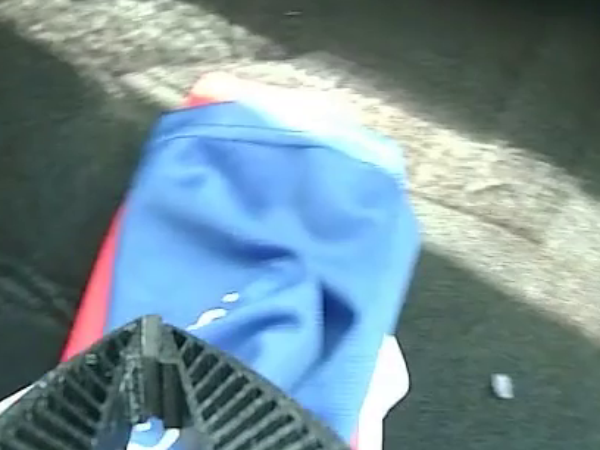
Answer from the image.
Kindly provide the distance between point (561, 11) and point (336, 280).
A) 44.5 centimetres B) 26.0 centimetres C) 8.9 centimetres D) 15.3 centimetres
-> D)
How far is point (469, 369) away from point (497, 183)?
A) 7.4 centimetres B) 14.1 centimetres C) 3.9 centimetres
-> A)
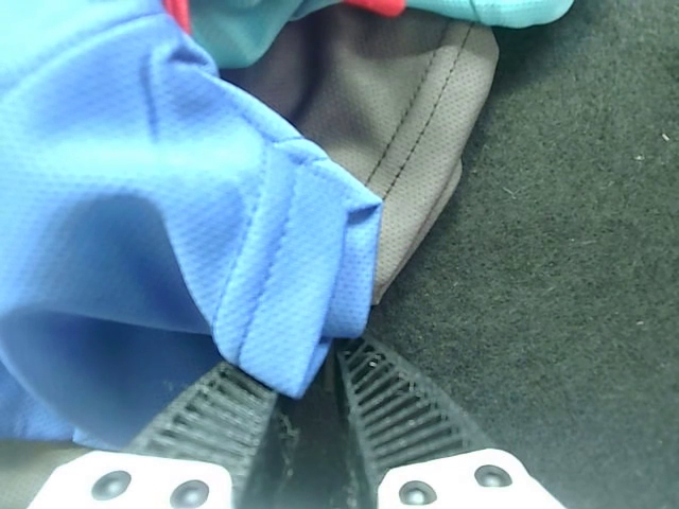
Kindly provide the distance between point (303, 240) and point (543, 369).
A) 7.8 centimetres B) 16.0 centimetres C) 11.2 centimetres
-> A)
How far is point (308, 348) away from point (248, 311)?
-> 1.5 centimetres.
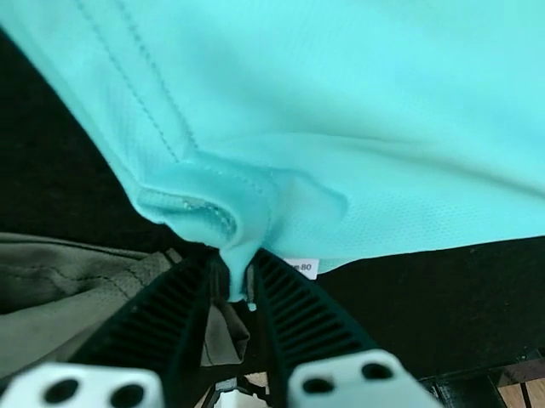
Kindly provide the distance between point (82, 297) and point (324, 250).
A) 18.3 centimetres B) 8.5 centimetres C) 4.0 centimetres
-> B)
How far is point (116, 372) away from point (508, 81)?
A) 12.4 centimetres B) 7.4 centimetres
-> A)
